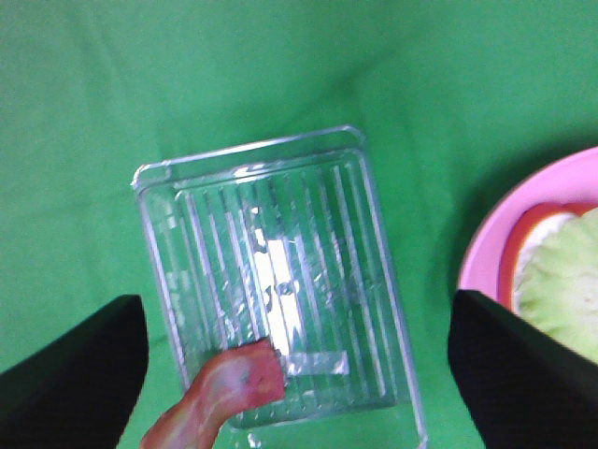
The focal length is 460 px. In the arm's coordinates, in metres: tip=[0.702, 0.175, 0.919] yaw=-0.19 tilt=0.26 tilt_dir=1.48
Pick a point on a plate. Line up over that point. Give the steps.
Plate: at (570, 180)
Going straight down, the gripper lands at: (298, 223)
Error right in the image ≈ 0.165 m
Error up in the image ≈ 0.033 m
Image right, in the arm's axes = (cos(yaw), sin(yaw)) = (cos(-0.19), sin(-0.19)) = (0.982, -0.189)
Image up, in the arm's axes = (-sin(yaw), cos(yaw)) = (0.189, 0.982)
Move = error right · image right + error up · image up = 0.165 · (0.982, -0.189) + 0.033 · (0.189, 0.982) = (0.168, 0.001) m
Target = tip + move = (0.702, 0.175) + (0.168, 0.001) = (0.870, 0.176) m
Distance to move = √(0.168² + 0.001²) = 0.168 m
Lined up before the move (within 0.02 m)? 0.168 ≥ 0.02, so no
